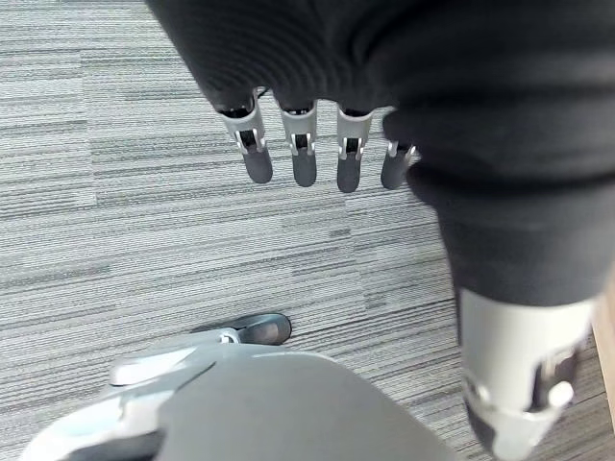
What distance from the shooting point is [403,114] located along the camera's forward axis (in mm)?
62

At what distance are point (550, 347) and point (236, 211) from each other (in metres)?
0.495

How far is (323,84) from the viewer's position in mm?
75

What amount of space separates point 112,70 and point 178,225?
0.279 meters

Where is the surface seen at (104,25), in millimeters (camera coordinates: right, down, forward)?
(-353, -375, 507)

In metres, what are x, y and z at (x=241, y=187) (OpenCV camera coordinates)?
(-0.125, -0.104, 0.522)

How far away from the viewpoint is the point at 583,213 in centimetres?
5.0

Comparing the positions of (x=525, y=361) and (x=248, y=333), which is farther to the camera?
(x=248, y=333)

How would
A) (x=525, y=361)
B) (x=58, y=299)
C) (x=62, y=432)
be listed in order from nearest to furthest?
(x=525, y=361) → (x=62, y=432) → (x=58, y=299)

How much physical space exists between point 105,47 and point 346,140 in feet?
1.878

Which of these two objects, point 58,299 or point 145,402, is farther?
point 58,299

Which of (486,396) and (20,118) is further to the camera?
(20,118)

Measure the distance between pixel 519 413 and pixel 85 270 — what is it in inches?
22.34

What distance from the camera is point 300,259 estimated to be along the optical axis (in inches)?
20.81

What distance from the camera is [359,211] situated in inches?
21.95

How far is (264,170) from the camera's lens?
16.4 centimetres

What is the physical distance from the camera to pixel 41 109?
1.570 ft

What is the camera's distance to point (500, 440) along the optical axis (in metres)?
0.086

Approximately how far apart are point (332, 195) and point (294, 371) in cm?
45.4

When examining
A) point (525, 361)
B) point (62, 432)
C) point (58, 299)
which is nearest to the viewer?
point (525, 361)

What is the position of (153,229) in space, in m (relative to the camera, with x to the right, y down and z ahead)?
(-0.261, -0.030, 0.492)

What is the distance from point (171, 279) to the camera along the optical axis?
1.607 ft
